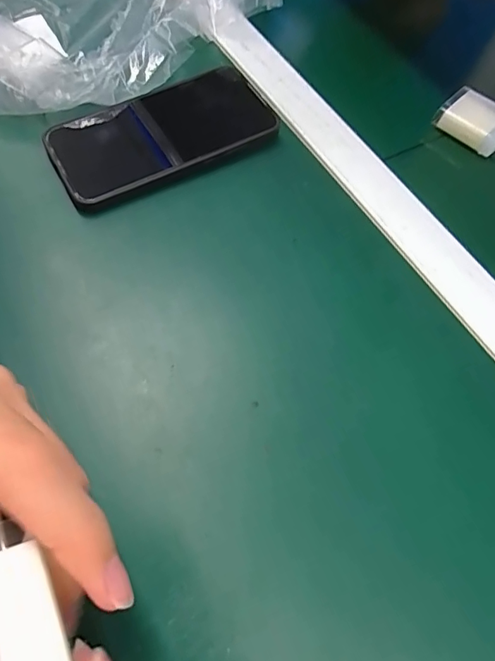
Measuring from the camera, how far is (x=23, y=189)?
1.160 feet

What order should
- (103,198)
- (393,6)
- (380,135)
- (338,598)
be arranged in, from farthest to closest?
(380,135) > (393,6) > (338,598) > (103,198)

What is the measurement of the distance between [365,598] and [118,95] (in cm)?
42.7

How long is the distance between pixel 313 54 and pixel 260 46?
1.368m

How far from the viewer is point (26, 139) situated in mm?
322

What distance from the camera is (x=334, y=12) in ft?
4.579

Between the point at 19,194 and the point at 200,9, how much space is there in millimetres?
220

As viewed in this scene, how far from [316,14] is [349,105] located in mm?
301

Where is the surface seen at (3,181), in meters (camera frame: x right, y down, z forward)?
(-0.198, -0.122, 0.345)

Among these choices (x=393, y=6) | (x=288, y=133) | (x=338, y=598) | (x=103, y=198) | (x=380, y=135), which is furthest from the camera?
(x=380, y=135)

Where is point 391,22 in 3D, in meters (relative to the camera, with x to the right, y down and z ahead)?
(0.363, -0.799, 1.197)

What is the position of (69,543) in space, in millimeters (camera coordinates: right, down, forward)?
(-48, 57, 122)

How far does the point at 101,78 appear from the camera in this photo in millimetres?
333

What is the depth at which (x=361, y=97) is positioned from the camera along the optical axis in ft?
4.833

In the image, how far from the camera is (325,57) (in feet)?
5.008

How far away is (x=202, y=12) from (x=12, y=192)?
0.223m

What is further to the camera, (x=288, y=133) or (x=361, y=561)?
(x=361, y=561)

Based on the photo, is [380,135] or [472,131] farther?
[380,135]

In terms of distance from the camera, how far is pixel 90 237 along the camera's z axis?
392mm

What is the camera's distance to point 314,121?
1.195 ft

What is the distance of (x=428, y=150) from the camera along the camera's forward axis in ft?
5.759

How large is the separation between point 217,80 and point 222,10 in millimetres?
90

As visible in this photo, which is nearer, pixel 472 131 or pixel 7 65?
pixel 7 65
